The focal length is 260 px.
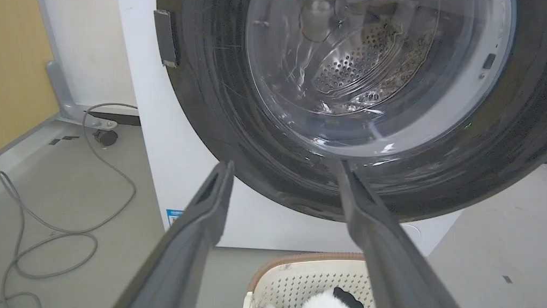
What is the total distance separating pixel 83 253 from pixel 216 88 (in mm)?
521

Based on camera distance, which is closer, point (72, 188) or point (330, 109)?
point (330, 109)

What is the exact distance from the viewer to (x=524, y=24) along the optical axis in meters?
0.289

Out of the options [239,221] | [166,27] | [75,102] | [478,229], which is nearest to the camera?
[166,27]

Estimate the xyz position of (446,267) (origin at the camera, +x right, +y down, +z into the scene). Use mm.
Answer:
(427, 283, 616)

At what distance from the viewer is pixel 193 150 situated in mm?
438

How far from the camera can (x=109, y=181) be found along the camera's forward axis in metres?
0.785

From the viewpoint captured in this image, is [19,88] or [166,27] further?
[19,88]

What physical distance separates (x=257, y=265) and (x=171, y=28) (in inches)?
19.34

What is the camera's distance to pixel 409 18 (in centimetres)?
35.2

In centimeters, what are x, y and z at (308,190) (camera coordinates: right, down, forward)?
(5.7, 6.1, 42.8)

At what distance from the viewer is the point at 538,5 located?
0.269 metres

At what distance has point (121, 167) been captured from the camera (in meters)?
0.836

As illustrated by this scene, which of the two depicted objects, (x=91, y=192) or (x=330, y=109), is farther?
(x=91, y=192)

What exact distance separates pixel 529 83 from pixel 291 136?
0.331 metres

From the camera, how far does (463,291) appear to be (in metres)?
0.566

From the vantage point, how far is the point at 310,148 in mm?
425

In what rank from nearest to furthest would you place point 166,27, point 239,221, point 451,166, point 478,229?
point 166,27 < point 451,166 < point 239,221 < point 478,229

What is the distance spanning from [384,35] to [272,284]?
17.29 inches

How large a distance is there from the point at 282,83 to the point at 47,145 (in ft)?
3.013

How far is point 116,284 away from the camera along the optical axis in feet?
1.778

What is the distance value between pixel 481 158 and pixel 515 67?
5.21 inches

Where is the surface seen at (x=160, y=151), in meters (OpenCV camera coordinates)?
(-0.184, -0.003, 0.442)
